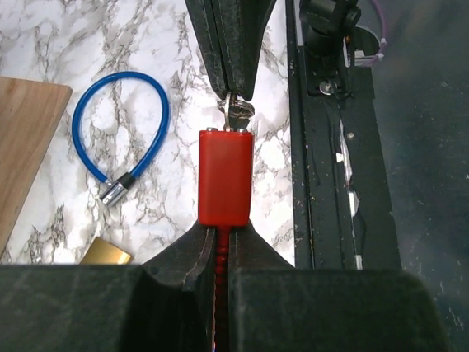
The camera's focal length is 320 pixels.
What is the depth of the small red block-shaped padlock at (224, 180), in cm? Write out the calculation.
True size ≈ 3.0 cm
Opposite edges: (223, 225), (227, 131)
Size in the image = √((227 - 223)² + (225 - 131)²) = 94 px
Depth = focal length × true size / size in the image = 320 × 3.0 / 94 = 10.2 cm
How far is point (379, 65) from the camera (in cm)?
58.0
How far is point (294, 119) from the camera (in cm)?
55.7
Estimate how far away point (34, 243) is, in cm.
51.2
